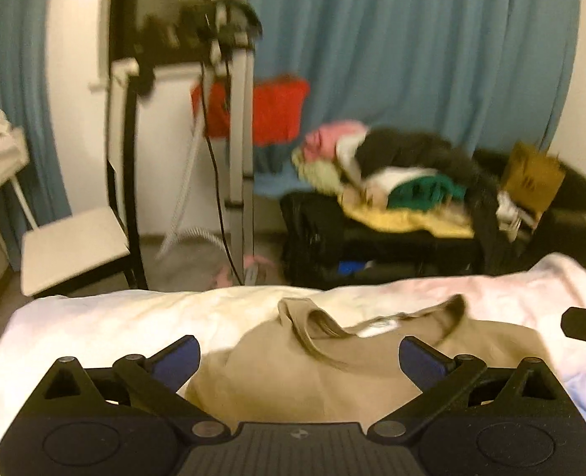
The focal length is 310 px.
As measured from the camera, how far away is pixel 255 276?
3.551 feet

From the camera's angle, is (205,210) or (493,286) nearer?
(493,286)

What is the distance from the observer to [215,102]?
0.70 meters

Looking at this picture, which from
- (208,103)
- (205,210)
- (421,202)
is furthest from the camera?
(205,210)

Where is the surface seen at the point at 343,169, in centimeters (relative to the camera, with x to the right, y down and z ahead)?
(16.2, -22.1, 98.2)

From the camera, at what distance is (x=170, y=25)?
1.00 metres

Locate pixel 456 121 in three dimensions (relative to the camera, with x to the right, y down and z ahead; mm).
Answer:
(715, -533, 1182)

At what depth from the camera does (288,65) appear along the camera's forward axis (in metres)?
1.01

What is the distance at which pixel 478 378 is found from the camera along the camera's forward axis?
0.241 ft

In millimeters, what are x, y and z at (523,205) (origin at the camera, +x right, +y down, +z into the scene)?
(1115, -183, 1208)

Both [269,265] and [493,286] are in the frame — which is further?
[269,265]

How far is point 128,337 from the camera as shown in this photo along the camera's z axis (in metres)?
0.26

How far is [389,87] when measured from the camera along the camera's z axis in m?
1.10

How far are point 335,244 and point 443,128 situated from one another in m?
0.83

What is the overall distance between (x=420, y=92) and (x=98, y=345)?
1.33m

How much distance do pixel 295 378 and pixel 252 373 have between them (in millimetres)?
36

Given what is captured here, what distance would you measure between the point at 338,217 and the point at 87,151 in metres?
1.14

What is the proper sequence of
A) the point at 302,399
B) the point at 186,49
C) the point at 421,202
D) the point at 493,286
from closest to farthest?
the point at 302,399 → the point at 493,286 → the point at 421,202 → the point at 186,49

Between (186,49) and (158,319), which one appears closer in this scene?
(158,319)

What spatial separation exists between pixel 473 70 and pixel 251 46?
106.3 centimetres

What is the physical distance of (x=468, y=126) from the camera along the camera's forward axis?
1.20 metres

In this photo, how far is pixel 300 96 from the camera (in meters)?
0.77

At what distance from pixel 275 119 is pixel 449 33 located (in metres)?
0.89
